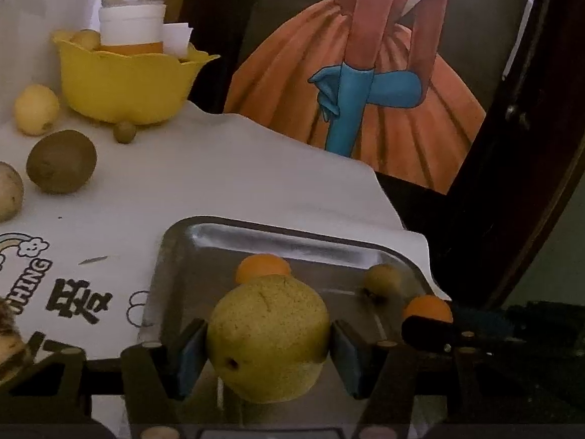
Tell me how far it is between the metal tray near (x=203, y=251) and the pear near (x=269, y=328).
143 millimetres
